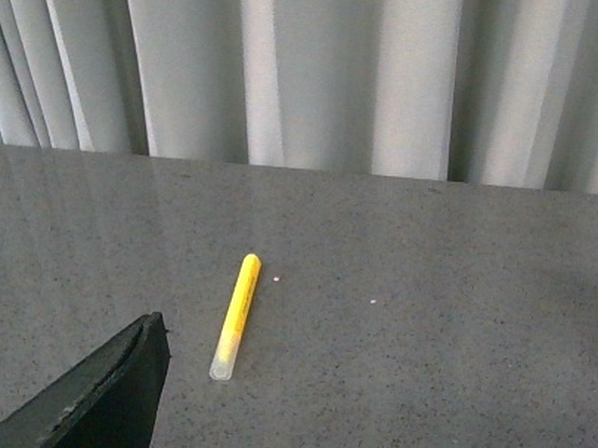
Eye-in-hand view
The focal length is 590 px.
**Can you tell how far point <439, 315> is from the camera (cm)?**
47.4

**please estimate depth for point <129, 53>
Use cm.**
67.7

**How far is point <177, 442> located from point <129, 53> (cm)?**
46.0

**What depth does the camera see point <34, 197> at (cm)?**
63.9

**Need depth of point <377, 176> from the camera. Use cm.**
68.1

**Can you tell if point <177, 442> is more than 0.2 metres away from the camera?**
Yes.

